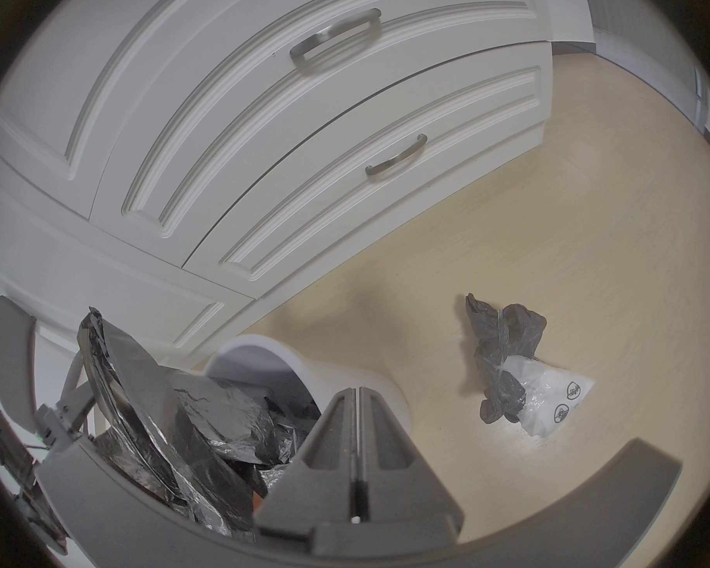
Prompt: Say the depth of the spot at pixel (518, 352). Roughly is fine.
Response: 20 centimeters

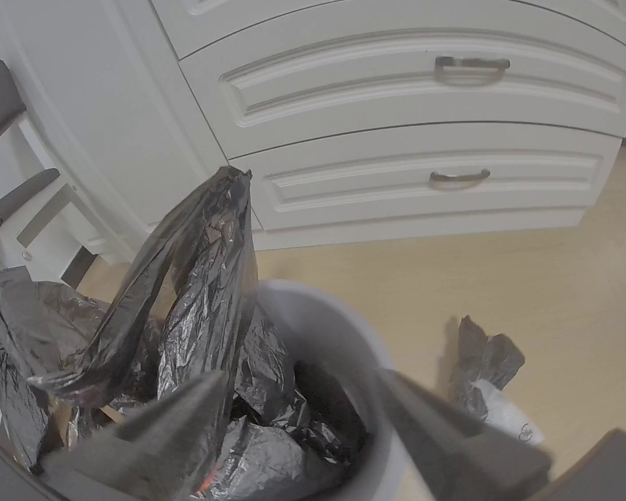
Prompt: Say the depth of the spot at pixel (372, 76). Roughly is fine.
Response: 26 centimeters

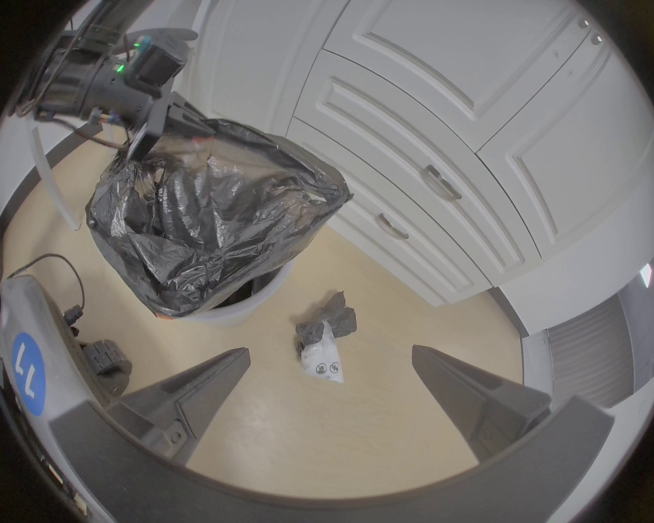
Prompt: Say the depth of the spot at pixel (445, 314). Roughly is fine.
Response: 69 centimeters

